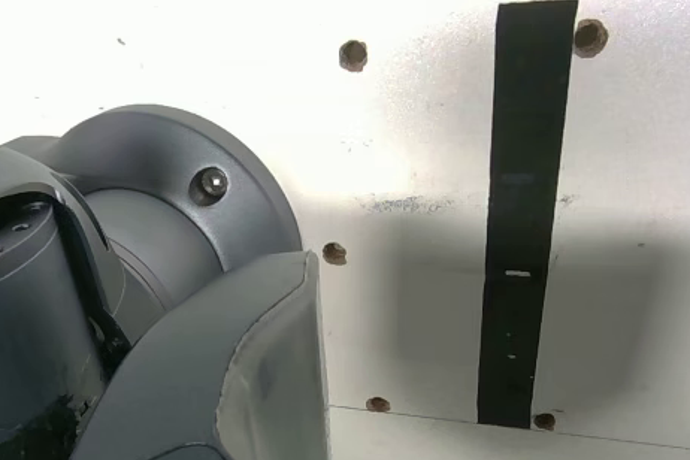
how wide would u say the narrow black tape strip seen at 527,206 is 0.8 inches.
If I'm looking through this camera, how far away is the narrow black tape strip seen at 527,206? 7.2 inches.
